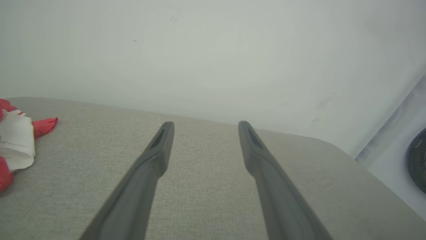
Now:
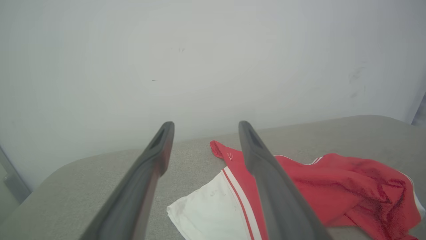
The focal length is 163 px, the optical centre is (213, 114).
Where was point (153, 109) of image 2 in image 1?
[126, 70]
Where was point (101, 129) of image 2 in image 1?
[62, 73]
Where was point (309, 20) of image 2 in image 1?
[301, 38]
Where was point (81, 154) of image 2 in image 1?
[32, 93]
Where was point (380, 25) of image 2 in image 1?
[358, 66]
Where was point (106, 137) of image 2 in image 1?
[66, 84]
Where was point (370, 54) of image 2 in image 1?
[341, 89]
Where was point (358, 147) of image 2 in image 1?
[303, 161]
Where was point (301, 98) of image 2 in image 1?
[271, 107]
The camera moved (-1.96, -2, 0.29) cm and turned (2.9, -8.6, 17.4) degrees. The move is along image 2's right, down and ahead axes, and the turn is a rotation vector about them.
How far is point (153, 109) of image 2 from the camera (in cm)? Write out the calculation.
Same point in image 1: (126, 70)
Lens distortion: small
Without the rotation = (126, 70) rotated by (-2.9, 8.6, -17.4) degrees = (148, 104)
Parallax in x = 148 - 153 = -5 px, too small to triangulate
Depth ~ 58.1 cm
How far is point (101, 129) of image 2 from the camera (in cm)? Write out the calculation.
Same point in image 1: (62, 73)
Lens distortion: too large to triangulate
Depth ~ 57.6 cm
